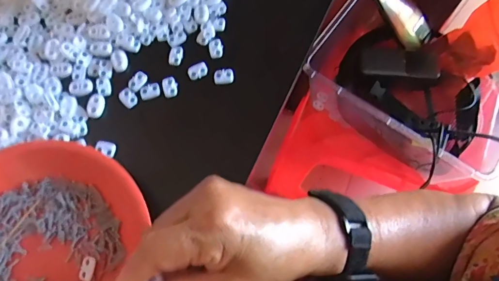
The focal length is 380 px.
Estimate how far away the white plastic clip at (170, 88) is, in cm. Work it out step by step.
Edge pixels: (169, 76), (169, 98)
True size ≈ 2.1 cm
Size in the image = 98 - 76 = 22 px
Distance from the camera = focal length · true size / size in the image = 380 · 2.1 / 22 = 36.3 cm
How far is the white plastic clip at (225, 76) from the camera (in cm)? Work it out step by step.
Edge pixels: (213, 76), (234, 76)
True size ≈ 2.1 cm
Size in the image = 234 - 213 = 21 px
Distance from the camera = focal length · true size / size in the image = 380 · 2.1 / 21 = 38.0 cm
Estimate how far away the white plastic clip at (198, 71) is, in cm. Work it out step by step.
Edge pixels: (188, 75), (207, 67)
True size ≈ 2.1 cm
Size in the image = √((207 - 188)² + (75 - 67)²) = 21 px
Distance from the camera = focal length · true size / size in the image = 380 · 2.1 / 21 = 38.0 cm
